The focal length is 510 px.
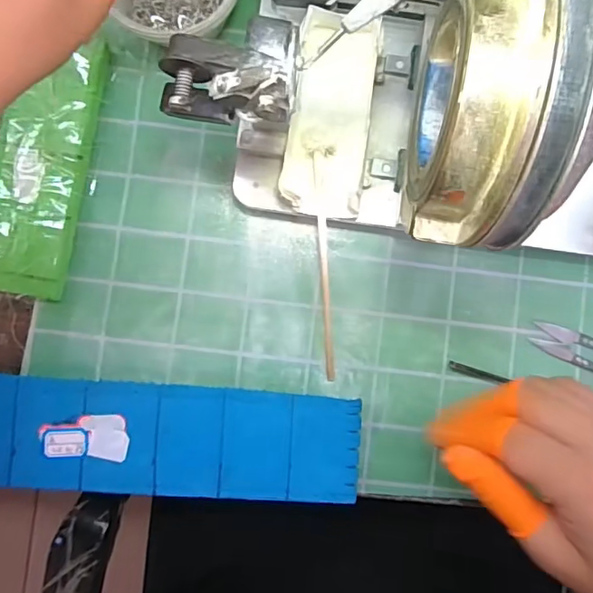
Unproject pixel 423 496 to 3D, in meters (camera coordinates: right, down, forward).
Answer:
(0.088, 0.137, 0.356)

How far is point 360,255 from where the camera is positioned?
1.165 ft

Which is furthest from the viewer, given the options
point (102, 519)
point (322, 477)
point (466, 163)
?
point (102, 519)

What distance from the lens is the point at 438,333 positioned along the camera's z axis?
35.6cm

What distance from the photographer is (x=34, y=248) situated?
34.4 centimetres

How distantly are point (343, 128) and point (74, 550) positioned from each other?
0.366 meters

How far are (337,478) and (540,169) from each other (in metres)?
0.238

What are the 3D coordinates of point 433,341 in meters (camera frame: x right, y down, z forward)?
(0.097, 0.031, 0.356)

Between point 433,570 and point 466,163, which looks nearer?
point 466,163

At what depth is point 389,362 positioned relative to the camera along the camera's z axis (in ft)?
1.170

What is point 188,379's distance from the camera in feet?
1.168

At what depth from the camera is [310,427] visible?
0.334 meters

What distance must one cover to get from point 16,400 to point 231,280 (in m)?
0.153

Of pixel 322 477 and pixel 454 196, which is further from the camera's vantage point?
pixel 322 477

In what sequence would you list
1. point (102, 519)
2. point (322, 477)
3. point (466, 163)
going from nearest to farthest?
point (466, 163) → point (322, 477) → point (102, 519)

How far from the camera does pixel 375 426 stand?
357mm

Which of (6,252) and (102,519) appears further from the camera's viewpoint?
(102,519)

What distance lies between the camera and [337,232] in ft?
1.170

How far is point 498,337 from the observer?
35.6 centimetres

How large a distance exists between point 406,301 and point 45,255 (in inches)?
9.68

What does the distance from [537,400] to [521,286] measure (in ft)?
0.397

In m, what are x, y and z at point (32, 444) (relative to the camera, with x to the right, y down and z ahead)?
(-0.165, 0.091, 0.334)

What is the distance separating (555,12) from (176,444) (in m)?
0.303
